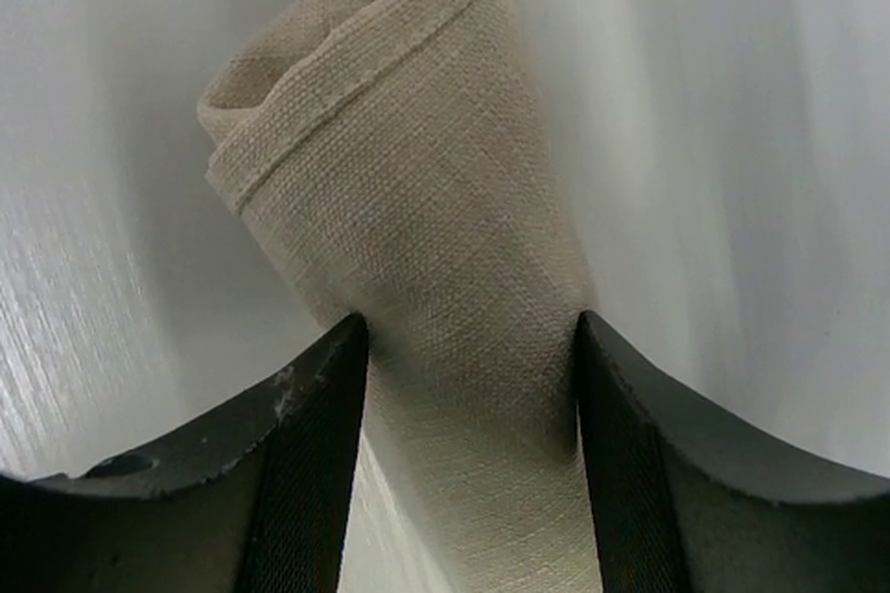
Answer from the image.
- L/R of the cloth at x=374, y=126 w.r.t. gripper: left
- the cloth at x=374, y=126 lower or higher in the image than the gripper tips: higher
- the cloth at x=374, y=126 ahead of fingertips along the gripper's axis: 12 millimetres
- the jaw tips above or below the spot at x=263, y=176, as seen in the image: below
